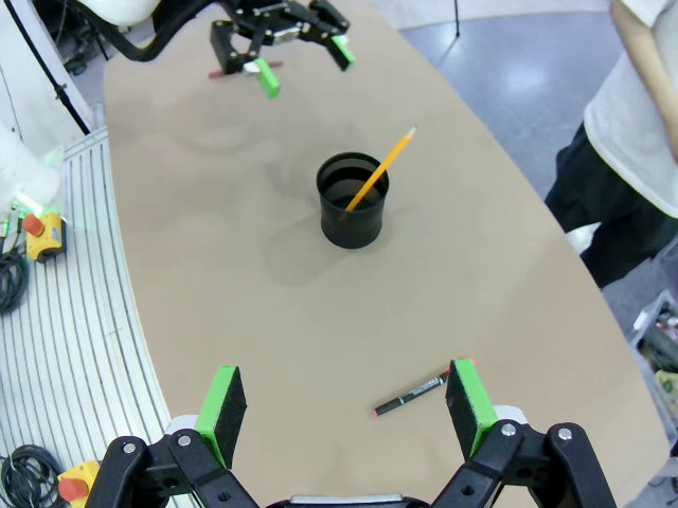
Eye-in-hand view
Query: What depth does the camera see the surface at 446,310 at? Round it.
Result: 47 centimeters
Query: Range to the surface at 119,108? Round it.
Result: 62 centimeters
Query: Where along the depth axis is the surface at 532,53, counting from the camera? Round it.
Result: 209 centimeters
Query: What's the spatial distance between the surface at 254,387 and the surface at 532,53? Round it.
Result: 267 centimeters
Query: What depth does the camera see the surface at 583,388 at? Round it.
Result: 42 centimeters
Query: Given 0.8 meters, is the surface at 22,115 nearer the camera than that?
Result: no
